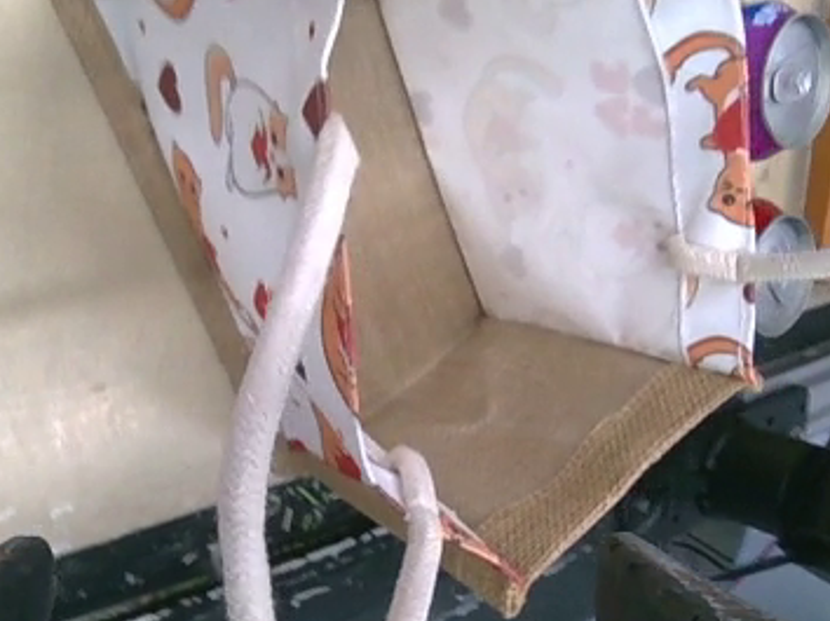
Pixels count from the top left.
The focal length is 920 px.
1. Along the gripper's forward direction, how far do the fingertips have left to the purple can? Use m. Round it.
roughly 0.28 m
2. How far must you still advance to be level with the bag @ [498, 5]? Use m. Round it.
roughly 0.25 m
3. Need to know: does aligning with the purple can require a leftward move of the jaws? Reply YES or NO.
NO
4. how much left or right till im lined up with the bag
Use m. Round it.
0.06 m right
